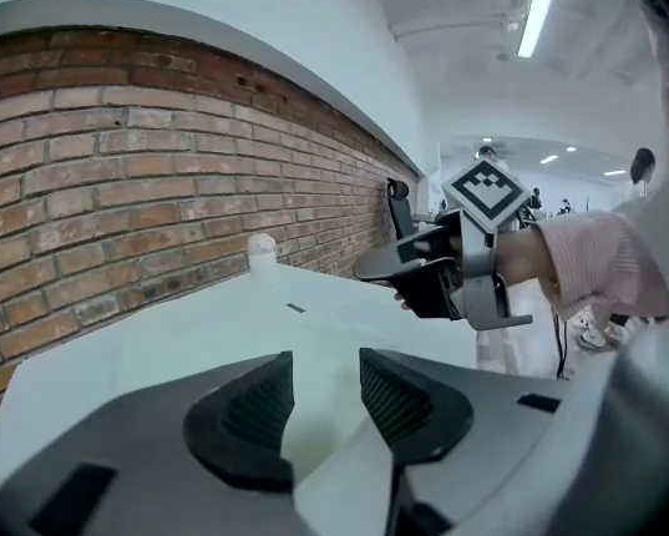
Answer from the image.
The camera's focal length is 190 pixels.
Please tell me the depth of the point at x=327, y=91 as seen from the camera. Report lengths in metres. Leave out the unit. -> 0.573
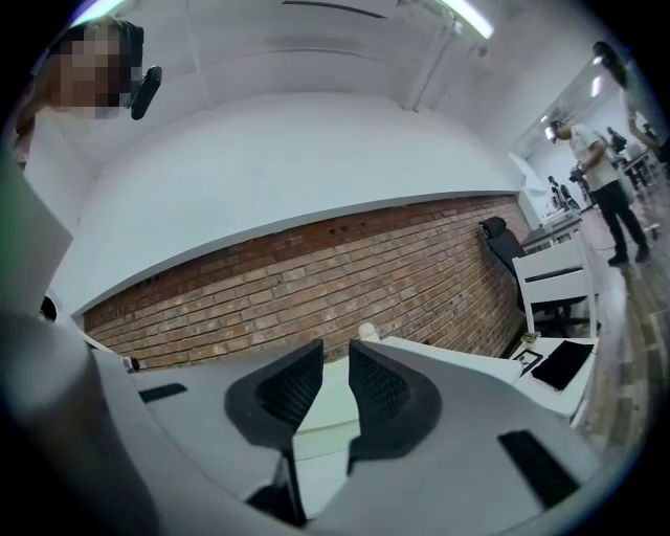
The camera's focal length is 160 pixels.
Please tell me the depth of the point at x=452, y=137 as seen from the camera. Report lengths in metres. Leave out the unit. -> 1.389
